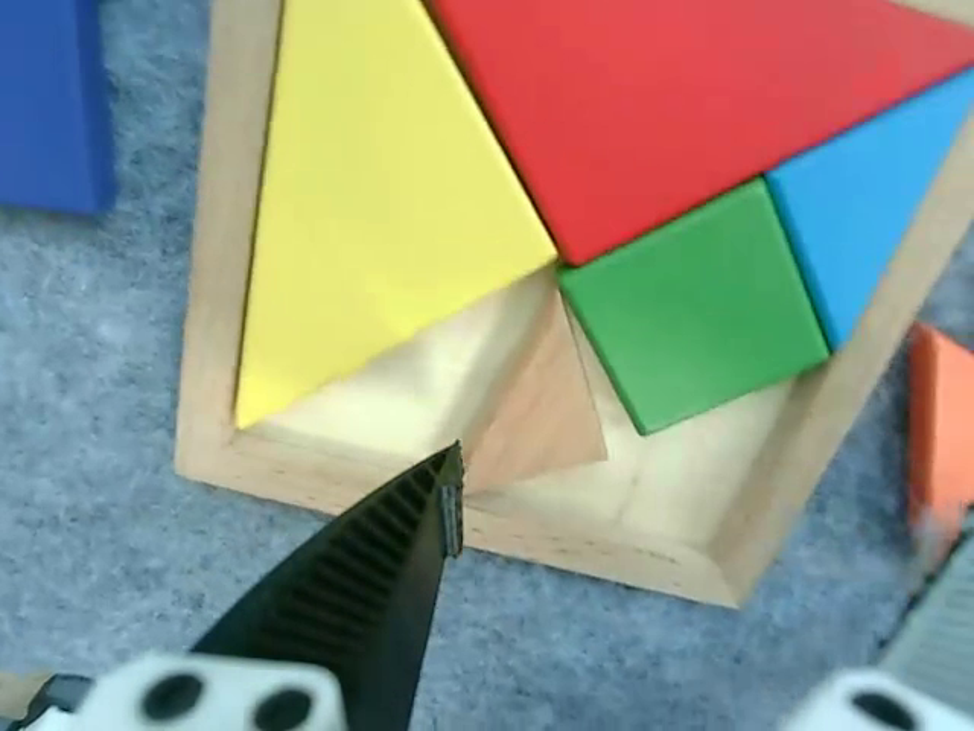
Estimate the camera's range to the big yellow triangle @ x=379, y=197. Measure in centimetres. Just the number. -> 11.1
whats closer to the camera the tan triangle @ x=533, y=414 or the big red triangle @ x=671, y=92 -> big red triangle
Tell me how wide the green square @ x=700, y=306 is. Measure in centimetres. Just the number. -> 3.6
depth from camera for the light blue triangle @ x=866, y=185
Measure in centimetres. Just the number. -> 10.9
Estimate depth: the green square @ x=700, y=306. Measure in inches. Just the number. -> 4.6
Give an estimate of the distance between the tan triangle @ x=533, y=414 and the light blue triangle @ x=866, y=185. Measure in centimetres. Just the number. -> 6.7
